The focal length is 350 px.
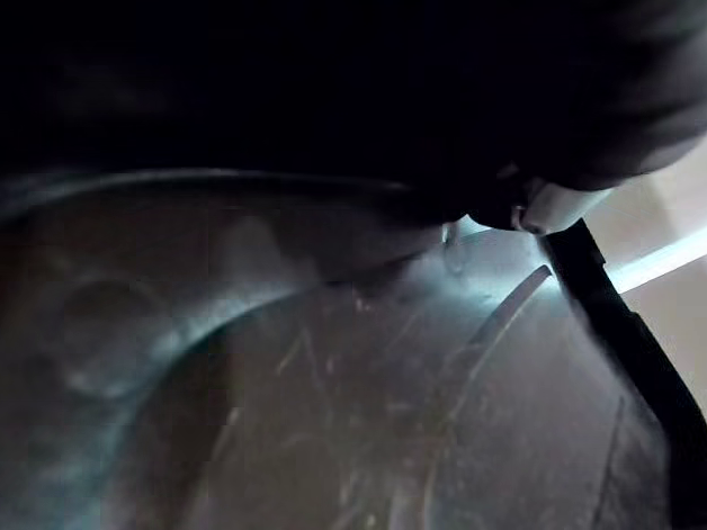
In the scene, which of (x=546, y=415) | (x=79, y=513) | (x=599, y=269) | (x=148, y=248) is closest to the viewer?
(x=79, y=513)

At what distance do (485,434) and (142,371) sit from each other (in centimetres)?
8.8

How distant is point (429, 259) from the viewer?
114mm

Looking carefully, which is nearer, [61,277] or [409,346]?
[61,277]

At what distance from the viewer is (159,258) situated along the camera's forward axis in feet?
0.278

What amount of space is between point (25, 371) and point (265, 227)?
0.187 ft

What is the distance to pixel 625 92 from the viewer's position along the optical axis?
50mm

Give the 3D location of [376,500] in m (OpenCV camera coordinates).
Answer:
(0.005, 0.054, 0.078)

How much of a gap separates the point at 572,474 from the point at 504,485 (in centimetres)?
2.6

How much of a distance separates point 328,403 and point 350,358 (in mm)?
13

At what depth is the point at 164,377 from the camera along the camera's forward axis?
78mm

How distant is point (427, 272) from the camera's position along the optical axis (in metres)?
0.112

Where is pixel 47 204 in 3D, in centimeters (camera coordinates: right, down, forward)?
(-6.6, -1.3, 7.8)

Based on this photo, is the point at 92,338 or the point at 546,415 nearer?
the point at 92,338

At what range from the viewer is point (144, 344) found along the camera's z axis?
78 mm

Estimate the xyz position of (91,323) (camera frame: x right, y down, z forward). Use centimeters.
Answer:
(-5.6, 1.3, 7.6)

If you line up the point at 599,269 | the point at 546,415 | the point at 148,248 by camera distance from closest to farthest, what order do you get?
1. the point at 148,248
2. the point at 546,415
3. the point at 599,269

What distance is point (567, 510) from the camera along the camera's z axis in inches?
3.66

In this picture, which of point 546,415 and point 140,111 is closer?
point 140,111

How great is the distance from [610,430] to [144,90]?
16.1 cm

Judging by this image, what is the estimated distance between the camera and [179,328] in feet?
0.268

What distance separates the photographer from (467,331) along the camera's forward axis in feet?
0.356

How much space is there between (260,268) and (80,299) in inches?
1.51
